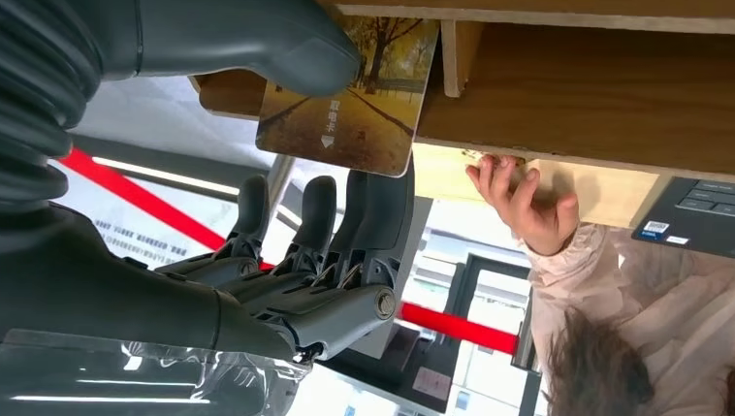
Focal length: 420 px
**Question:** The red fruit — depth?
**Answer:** Red fruit not found.

